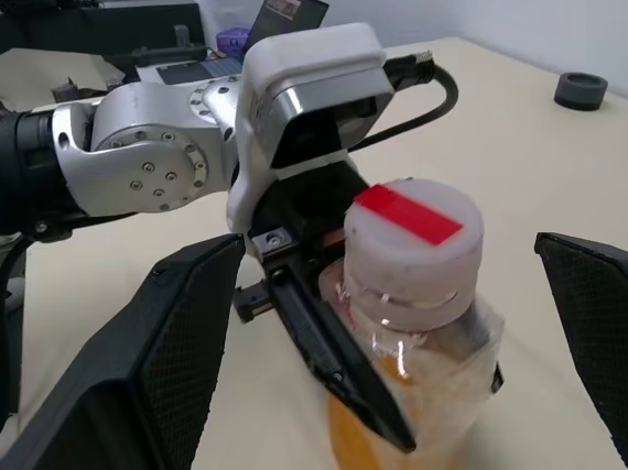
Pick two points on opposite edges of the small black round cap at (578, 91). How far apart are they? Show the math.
Actual size ≈ 6.6 cm
Endpoints: (557, 85), (603, 98)
Size in the image = √((603 - 557)² + (98 - 85)²) = 48 px
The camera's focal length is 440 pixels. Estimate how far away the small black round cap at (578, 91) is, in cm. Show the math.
Depth = focal length × actual size / size in the image = 440 × 6.6 / 48 = 60.5 cm
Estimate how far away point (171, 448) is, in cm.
6.3
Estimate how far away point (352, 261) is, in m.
0.12
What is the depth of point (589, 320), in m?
0.08
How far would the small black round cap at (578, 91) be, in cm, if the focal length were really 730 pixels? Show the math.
Depth = focal length × actual size / size in the image = 730 × 6.6 / 48 = 100.4 cm
